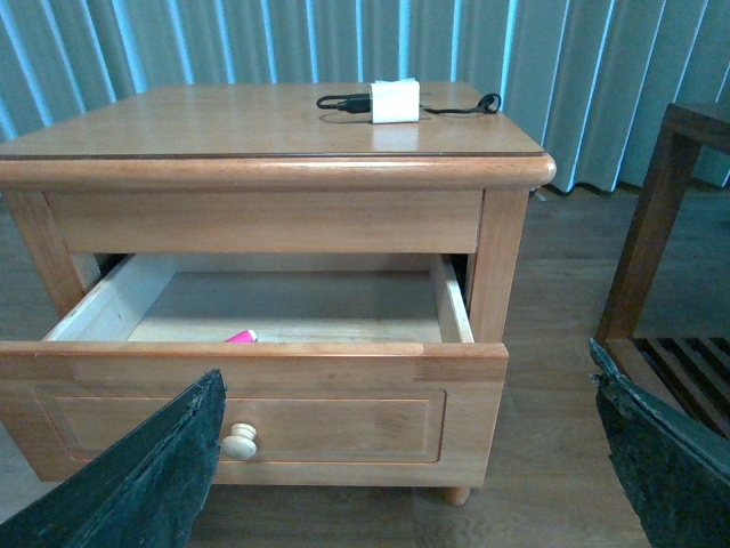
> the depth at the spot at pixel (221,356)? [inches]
12.1 inches, roughly.
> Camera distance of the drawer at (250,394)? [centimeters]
It's 32.3 centimeters away.
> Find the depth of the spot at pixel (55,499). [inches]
2.5 inches from the camera.
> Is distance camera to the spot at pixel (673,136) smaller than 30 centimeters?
No.
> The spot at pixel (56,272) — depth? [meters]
Roughly 0.428 meters.
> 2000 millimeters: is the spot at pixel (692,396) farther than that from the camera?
No.
